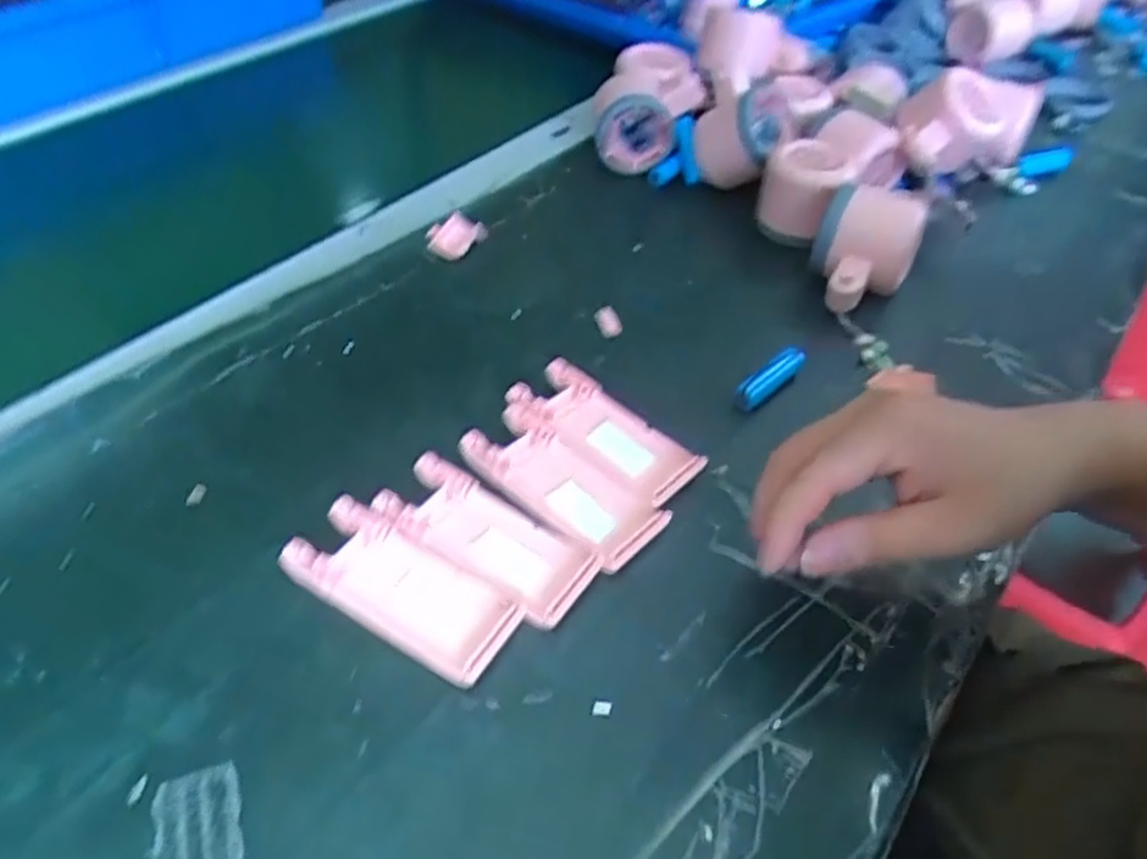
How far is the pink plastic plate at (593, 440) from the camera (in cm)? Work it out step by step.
Opposite edges: (516, 383), (681, 488)
True size: about 10.1 cm
Size in pixels = sqrt((681 - 516)^2 + (488 - 383)^2) = 196 px
Focal length: about 770 px
Depth = focal length * true size / size in pixels = 770 * 10.1 / 196 = 39.7 cm
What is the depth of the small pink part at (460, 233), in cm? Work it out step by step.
Opposite edges: (434, 254), (475, 221)
True size: about 3.6 cm
Size in pixels = sqrt((475 - 434)^2 + (254 - 221)^2) = 53 px
Depth = focal length * true size / size in pixels = 770 * 3.6 / 53 = 52.3 cm
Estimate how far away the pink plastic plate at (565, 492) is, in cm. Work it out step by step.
Opposite edges: (471, 430), (635, 556)
True size: about 9.9 cm
Size in pixels = sqrt((635 - 471)^2 + (556 - 430)^2) = 207 px
Depth = focal length * true size / size in pixels = 770 * 9.9 / 207 = 36.8 cm
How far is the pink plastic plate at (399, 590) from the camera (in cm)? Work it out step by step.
Opposite edges: (296, 537), (491, 662)
True size: about 9.9 cm
Size in pixels = sqrt((491 - 296)^2 + (662 - 537)^2) = 232 px
Depth = focal length * true size / size in pixels = 770 * 9.9 / 232 = 32.9 cm
